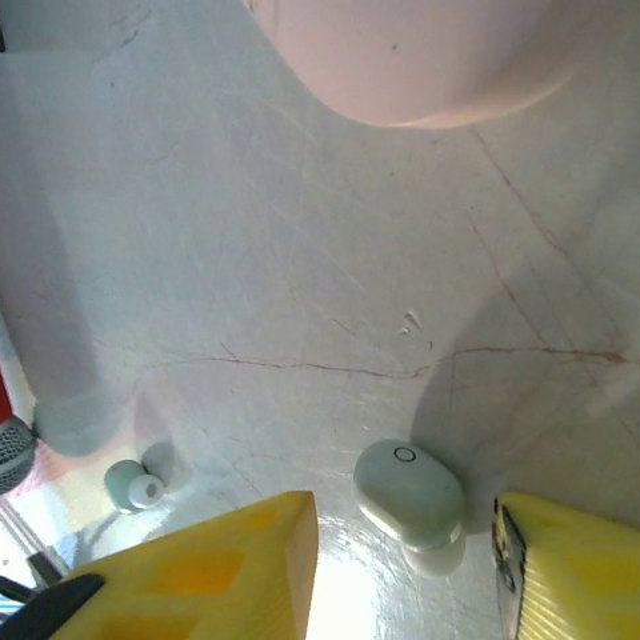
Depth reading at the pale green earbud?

approximately 9.2 centimeters

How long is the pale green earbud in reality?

approximately 2.6 centimeters

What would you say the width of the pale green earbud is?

approximately 1.6 centimeters

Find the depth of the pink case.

approximately 5.0 centimeters

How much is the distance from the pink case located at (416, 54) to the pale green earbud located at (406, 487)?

approximately 7.0 centimeters

